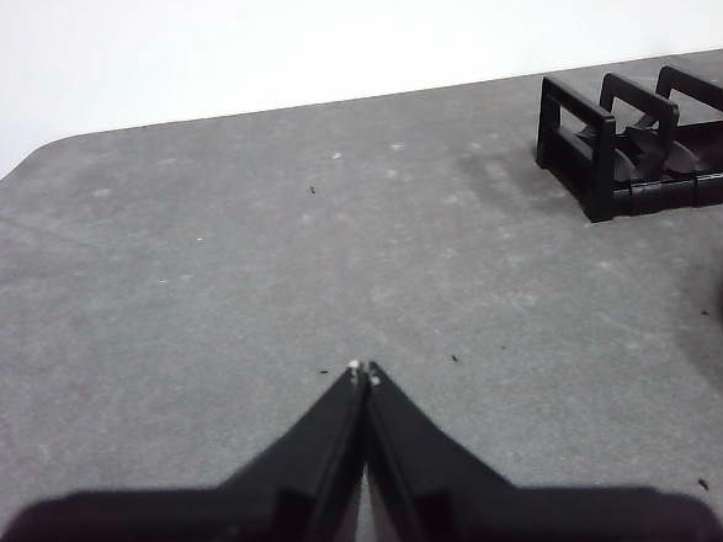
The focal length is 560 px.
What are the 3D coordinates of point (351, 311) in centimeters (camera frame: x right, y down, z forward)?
(-0.6, 2.6, 36.1)

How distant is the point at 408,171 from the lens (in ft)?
1.762

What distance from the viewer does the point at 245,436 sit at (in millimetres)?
282

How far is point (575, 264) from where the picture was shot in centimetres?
37.9

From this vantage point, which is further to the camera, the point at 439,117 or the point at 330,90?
the point at 330,90

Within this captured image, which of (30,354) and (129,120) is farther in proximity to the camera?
(129,120)

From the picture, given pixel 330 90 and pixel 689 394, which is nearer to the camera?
pixel 689 394

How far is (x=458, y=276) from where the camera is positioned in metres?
0.382

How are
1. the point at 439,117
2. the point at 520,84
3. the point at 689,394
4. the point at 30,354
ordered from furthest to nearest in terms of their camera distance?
the point at 520,84 → the point at 439,117 → the point at 30,354 → the point at 689,394

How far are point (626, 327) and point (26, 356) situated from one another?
1.196 ft

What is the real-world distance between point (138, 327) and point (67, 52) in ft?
1.627

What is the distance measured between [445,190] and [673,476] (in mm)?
307

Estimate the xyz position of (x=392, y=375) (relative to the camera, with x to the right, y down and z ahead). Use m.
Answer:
(0.017, 0.058, 0.309)

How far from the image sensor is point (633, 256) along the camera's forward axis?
0.380m

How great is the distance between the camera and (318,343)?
0.337 metres

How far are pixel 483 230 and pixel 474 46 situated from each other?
16.79 inches

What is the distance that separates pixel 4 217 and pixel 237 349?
0.350 metres

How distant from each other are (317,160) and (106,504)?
0.547 meters

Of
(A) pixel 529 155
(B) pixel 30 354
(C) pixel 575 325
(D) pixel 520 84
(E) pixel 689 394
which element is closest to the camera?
(E) pixel 689 394

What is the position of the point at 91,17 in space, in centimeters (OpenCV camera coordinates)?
(-32.5, -30.5, 67.7)

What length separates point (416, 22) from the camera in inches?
28.63

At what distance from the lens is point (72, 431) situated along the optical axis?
0.976ft

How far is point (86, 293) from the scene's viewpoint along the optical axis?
0.410 meters
